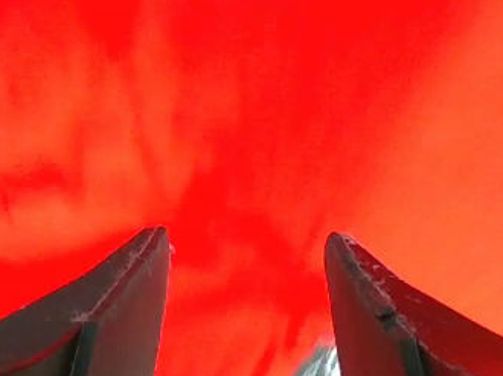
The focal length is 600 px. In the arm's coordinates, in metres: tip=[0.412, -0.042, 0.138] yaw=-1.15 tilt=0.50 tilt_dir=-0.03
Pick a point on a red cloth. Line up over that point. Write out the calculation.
Red cloth: pixel (432, 29)
Going straight down, the gripper lands at: (184, 100)
Offset right in the image ≈ 0.113 m
Offset up in the image ≈ 0.028 m
Image right, in the arm's axes = (cos(yaw), sin(yaw)) = (cos(-1.15), sin(-1.15)) = (0.408, -0.913)
Image up, in the arm's axes = (-sin(yaw), cos(yaw)) = (0.913, 0.408)
Move = offset right × image right + offset up × image up = 0.113 × (0.408, -0.913) + 0.028 × (0.913, 0.408) = (0.072, -0.092) m
Goal = tip + move = (0.412, -0.042) + (0.072, -0.092) = (0.484, -0.134) m
Length of the move = √(0.072² + (-0.092)²) = 0.117 m
Lined up before moving (within 0.02 m)? 0.117 ≥ 0.02, so no
